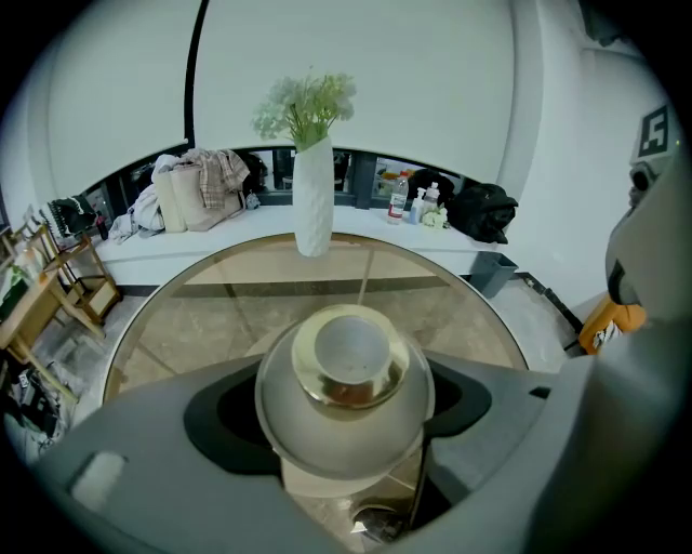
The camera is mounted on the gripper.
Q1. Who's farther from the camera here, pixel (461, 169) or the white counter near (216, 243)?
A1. pixel (461, 169)

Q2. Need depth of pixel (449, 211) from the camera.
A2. ~90.0 cm

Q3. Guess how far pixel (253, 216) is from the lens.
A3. ~67.7 cm

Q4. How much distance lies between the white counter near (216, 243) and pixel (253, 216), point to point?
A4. ~20.4 cm

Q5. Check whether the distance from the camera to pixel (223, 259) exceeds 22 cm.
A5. yes

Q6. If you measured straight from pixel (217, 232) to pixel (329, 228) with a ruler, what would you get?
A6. ~57.4 cm

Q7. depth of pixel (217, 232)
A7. ~56.6 cm

